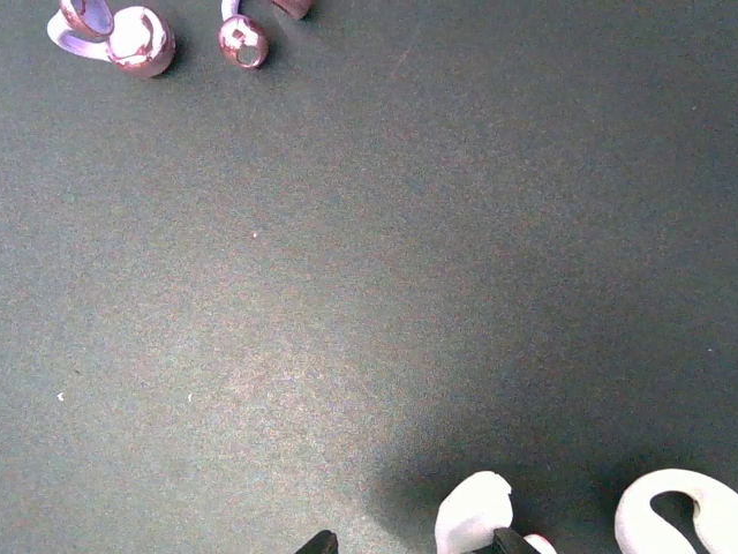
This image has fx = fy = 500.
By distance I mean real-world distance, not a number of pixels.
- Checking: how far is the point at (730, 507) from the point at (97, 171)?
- About 7.1 inches.
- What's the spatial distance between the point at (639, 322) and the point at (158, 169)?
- About 5.2 inches.
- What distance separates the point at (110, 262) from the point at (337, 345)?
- About 2.8 inches.
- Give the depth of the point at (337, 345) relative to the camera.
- About 5.1 inches.
